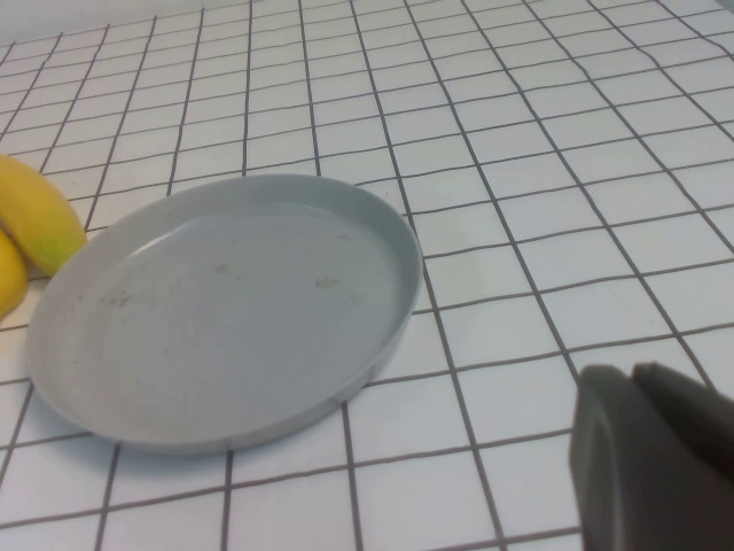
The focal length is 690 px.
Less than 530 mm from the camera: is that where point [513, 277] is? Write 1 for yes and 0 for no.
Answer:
1
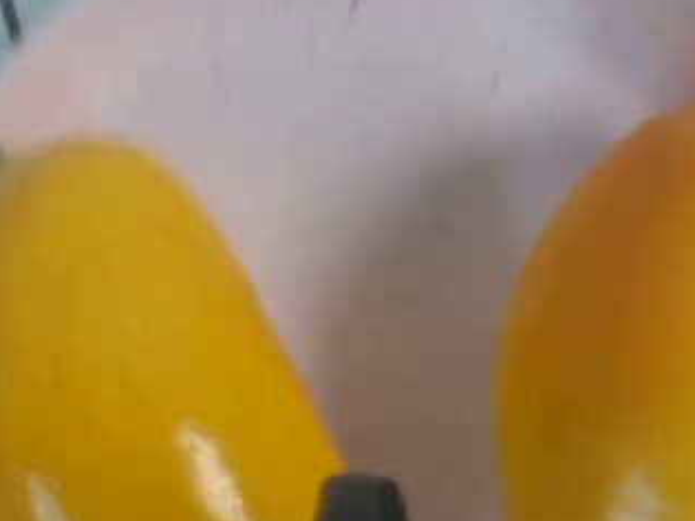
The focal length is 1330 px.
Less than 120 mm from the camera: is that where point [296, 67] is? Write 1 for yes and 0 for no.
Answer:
0
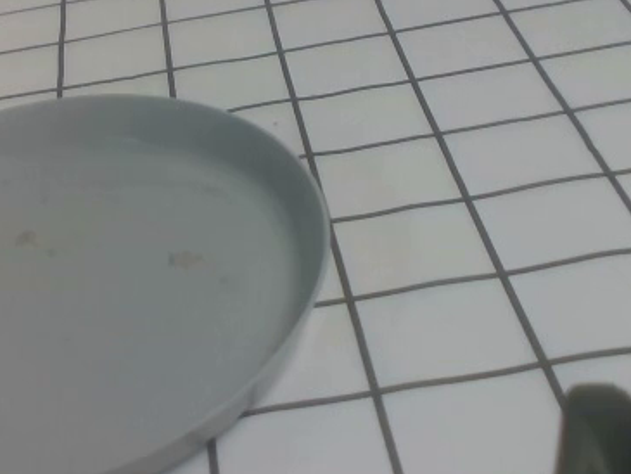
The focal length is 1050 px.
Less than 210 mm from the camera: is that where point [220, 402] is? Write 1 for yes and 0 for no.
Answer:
0
